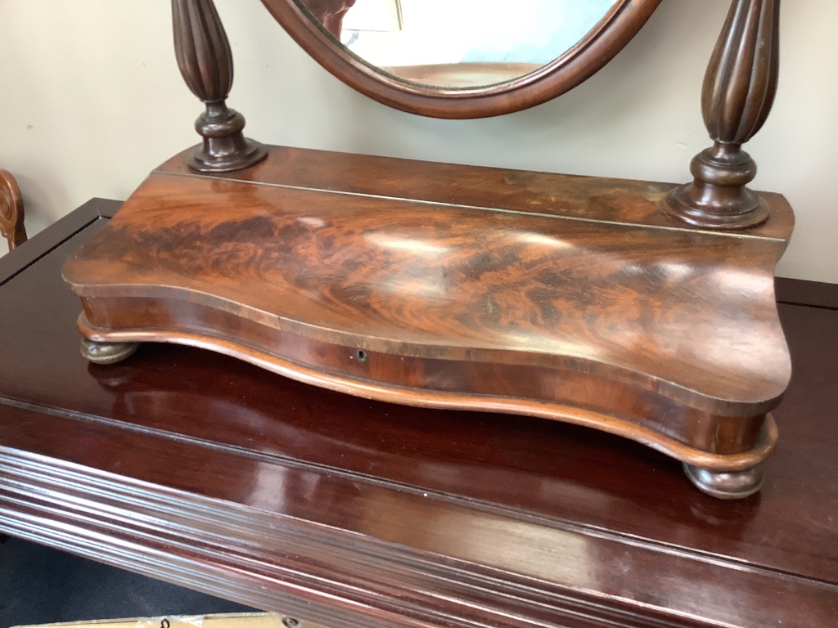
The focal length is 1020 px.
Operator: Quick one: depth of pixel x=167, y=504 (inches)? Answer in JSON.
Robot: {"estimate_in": 36.5}
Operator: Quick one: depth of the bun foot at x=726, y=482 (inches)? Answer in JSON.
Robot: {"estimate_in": 34.1}
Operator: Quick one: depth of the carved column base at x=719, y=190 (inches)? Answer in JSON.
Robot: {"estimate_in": 38.6}
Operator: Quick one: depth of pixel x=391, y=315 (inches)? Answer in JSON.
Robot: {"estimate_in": 35.8}
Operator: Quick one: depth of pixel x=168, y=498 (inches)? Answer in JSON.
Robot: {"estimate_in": 36.4}
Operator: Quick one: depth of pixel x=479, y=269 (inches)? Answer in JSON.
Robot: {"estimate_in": 37.5}
